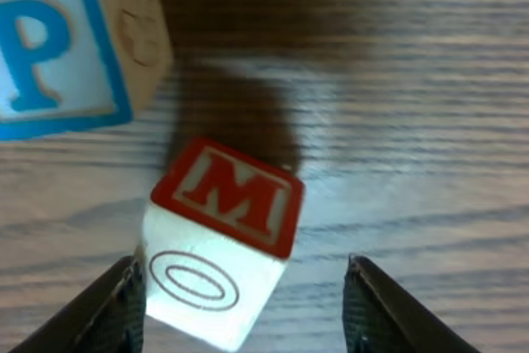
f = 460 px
Is the W-sided cube at (222, 211) within a radius of 3 cm around the gripper fingertips? Answer: yes
